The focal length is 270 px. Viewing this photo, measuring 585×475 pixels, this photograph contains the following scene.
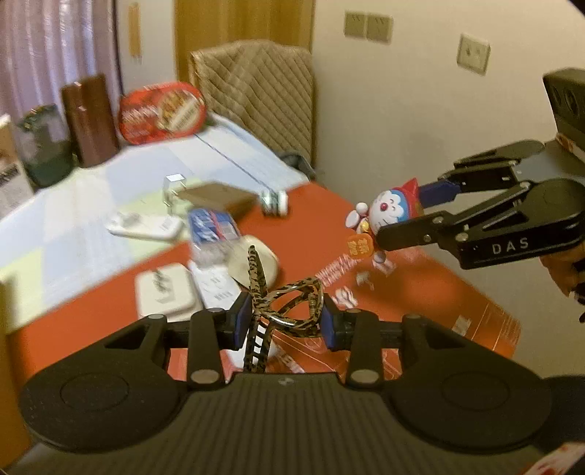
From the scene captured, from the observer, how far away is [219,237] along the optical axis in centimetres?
28.5

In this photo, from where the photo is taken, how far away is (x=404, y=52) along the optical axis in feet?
1.998

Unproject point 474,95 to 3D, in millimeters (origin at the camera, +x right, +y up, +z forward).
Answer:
(502, 364, 528)

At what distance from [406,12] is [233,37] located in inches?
19.81

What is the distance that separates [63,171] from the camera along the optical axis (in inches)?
16.81

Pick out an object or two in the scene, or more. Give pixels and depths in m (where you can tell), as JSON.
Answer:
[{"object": "red mat", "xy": [310, 226], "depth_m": 0.364}, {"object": "round beige case", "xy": [238, 263], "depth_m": 0.269}, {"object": "white plug adapter", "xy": [164, 292], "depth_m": 0.239}, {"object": "figurine", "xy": [387, 209], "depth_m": 0.191}, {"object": "blue-labelled clear box", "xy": [211, 226]}, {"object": "white remote", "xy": [215, 288], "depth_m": 0.263}]

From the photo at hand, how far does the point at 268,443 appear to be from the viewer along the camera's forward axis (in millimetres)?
40

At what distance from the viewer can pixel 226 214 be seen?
325 mm

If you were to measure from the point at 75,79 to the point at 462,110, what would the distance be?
5.155 feet

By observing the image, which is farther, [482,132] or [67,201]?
[482,132]

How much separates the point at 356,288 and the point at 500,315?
0.655 feet

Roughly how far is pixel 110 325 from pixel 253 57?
73.3cm

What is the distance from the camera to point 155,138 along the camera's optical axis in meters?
0.541

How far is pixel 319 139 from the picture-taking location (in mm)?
1007

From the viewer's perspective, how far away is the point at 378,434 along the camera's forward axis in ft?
0.133

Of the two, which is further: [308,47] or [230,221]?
[308,47]

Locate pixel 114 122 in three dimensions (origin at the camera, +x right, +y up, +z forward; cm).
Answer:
(-38.1, 24.4, 48.5)

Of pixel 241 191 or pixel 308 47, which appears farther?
pixel 308 47
